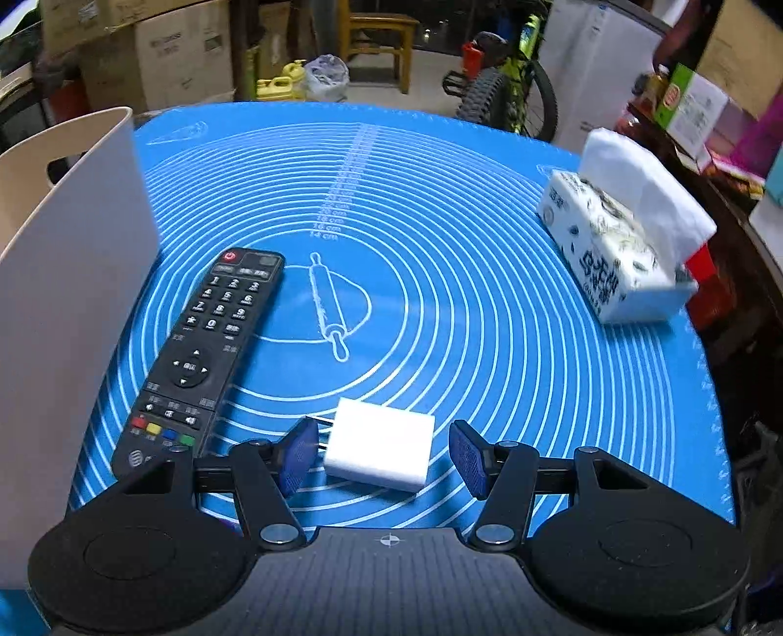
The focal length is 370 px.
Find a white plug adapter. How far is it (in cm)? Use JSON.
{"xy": [379, 449], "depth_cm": 15.4}
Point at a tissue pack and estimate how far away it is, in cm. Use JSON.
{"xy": [622, 230], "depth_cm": 22.5}
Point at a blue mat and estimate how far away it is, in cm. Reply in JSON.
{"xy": [490, 304], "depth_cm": 24.2}
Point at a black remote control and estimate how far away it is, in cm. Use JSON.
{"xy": [206, 357], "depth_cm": 17.7}
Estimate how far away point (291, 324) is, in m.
0.22
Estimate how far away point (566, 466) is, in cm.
8.8
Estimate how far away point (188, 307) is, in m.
0.20
